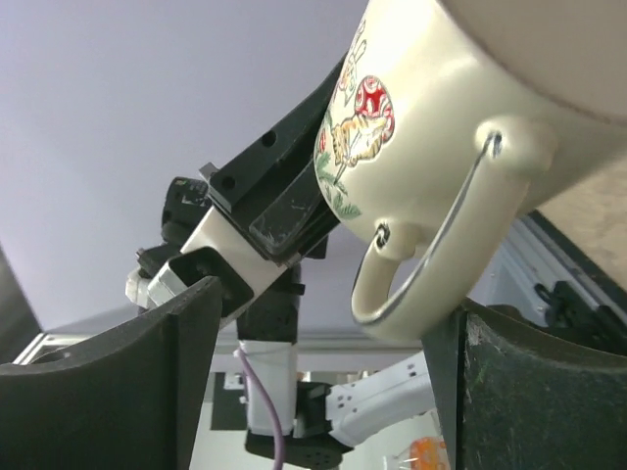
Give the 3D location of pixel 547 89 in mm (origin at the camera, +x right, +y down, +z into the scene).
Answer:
(52, -35, 88)

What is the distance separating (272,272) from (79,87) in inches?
20.32

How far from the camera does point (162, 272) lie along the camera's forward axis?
190 millimetres

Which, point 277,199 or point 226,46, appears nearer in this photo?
point 277,199

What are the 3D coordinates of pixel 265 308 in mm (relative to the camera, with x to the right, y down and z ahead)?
(-47, 59, 333)

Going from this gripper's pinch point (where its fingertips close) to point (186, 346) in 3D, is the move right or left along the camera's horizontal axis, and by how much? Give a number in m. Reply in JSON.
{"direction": "left", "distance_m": 0.038}

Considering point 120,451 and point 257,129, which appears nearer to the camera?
point 120,451

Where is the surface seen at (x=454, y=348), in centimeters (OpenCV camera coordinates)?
(3.7, 2.9, 10.5)

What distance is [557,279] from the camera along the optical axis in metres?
0.51

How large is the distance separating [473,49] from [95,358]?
10.5 centimetres

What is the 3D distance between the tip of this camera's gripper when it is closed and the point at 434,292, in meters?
0.06

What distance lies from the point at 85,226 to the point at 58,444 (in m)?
0.72

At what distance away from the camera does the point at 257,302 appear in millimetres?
328

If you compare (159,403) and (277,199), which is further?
(277,199)

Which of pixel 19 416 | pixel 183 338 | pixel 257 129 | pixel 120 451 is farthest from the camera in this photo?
pixel 257 129

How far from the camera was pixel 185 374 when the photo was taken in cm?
11.1

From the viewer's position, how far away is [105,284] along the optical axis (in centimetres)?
73.7

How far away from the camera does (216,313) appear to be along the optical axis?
14.3cm

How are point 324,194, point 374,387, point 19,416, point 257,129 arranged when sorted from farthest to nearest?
point 257,129 > point 374,387 > point 324,194 > point 19,416

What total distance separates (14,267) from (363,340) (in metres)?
0.69

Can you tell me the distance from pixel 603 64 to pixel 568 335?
0.42m

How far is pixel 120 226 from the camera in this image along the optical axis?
0.67 metres

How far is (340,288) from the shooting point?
2.410 ft

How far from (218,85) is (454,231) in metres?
0.54

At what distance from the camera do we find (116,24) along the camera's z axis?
1.687ft

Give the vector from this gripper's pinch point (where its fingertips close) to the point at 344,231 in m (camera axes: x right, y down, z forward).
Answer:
(0.043, -0.031, 0.519)

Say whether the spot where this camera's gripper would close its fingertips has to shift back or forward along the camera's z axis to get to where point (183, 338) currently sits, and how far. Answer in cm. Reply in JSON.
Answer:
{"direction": "back", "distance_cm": 4.1}
